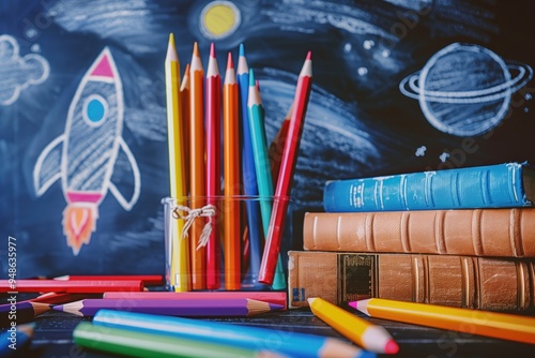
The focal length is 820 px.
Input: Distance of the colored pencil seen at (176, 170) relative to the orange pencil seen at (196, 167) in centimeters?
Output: 1.4 centimetres
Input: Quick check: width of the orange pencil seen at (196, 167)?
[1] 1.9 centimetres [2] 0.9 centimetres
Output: [2] 0.9 centimetres
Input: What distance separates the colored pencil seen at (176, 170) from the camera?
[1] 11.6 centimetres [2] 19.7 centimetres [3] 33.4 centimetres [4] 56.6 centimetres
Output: [4] 56.6 centimetres
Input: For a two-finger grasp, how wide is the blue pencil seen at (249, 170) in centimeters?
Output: 0.7 centimetres
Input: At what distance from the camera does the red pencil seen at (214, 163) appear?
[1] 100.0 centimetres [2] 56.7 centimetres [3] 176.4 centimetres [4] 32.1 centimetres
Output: [2] 56.7 centimetres
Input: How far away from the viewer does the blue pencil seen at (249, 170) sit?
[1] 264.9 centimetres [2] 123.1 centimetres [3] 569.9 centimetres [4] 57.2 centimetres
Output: [4] 57.2 centimetres
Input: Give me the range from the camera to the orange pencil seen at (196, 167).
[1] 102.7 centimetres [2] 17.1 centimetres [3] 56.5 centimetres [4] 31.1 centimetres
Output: [3] 56.5 centimetres
